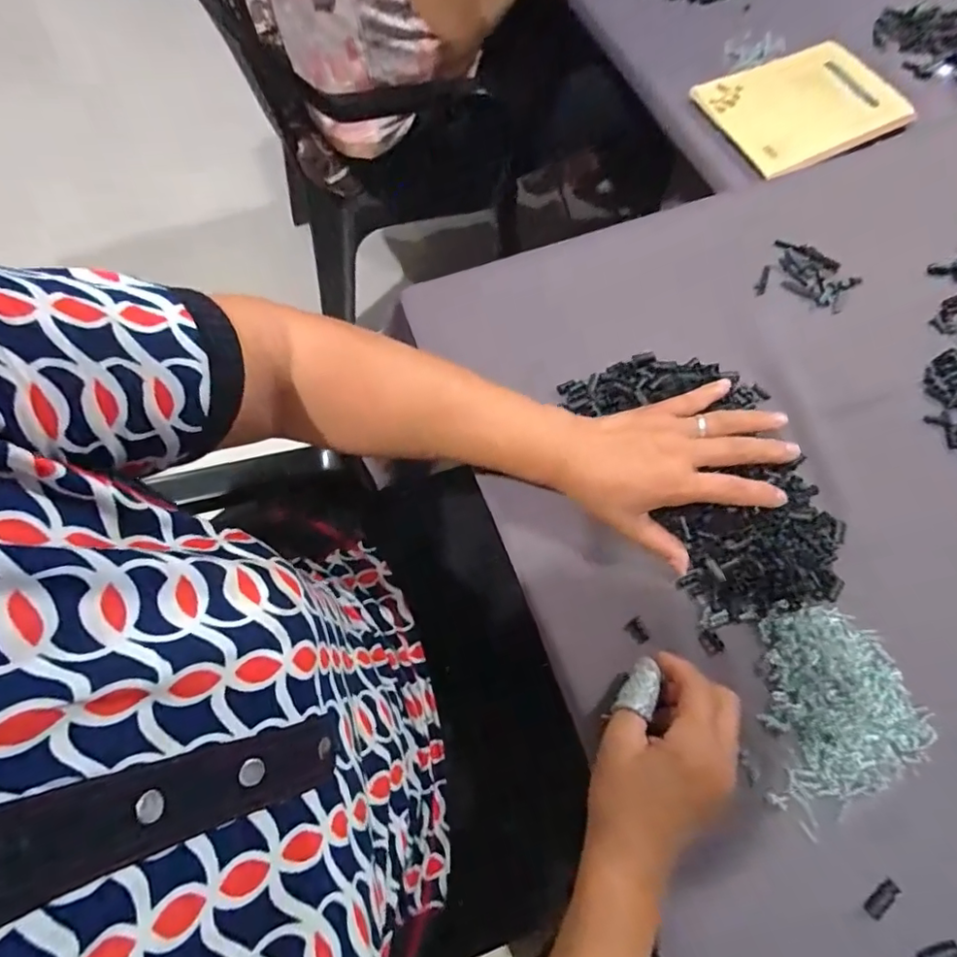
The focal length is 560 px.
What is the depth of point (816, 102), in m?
0.612
